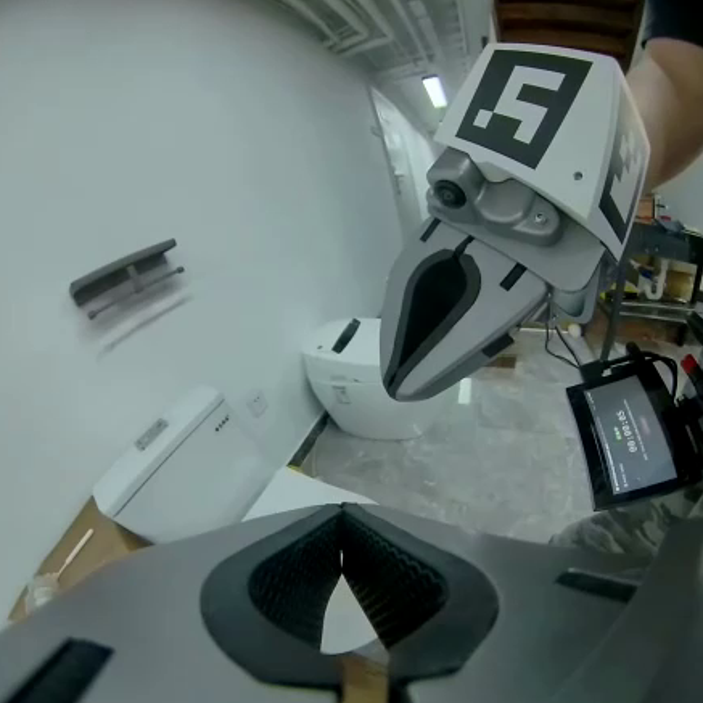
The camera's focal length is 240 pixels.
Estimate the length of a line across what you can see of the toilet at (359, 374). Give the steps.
Actual span ≈ 68.9 cm
Opposite edges: (314, 335), (425, 430)
Apparent span = √((425 - 314)² + (430 - 335)²) = 146 px
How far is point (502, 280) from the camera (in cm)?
9.8
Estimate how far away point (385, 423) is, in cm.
110.0
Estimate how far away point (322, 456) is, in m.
1.233
